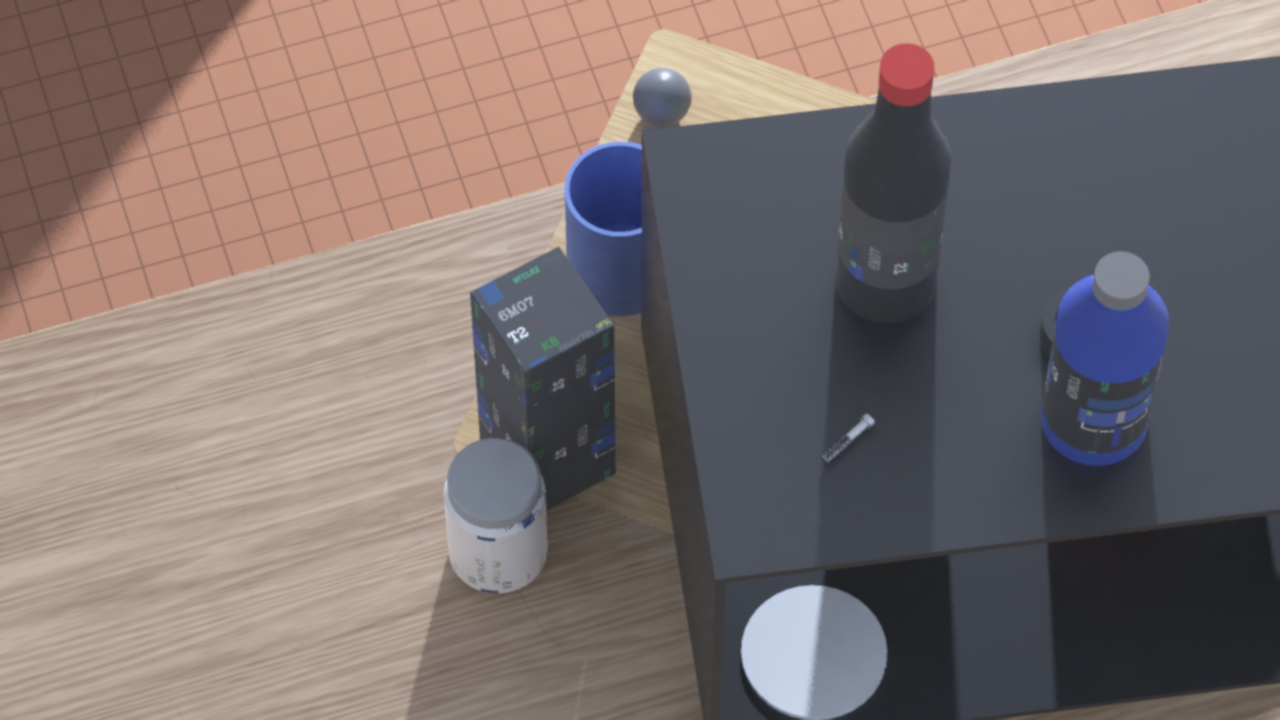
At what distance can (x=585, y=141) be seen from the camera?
374.2cm

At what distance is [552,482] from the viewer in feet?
9.020

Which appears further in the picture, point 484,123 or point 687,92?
point 484,123

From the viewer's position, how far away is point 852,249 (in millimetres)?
2509

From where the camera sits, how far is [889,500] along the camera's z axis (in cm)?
250.5

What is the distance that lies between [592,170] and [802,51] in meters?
1.005

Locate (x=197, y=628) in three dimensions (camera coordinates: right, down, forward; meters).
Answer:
(-0.279, 0.169, 2.738)

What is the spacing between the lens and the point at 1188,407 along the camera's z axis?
8.316 ft

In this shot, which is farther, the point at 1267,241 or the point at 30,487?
the point at 30,487

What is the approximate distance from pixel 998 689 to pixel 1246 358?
0.293 metres

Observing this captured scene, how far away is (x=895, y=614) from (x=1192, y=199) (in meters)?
0.335

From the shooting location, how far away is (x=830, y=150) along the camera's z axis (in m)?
2.621

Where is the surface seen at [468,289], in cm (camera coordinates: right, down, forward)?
(-11.3, -4.6, 285.9)

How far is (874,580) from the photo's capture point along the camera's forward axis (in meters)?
2.748

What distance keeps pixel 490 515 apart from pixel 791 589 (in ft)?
0.685

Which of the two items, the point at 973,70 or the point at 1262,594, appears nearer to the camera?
the point at 1262,594

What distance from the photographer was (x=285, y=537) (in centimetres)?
276.9
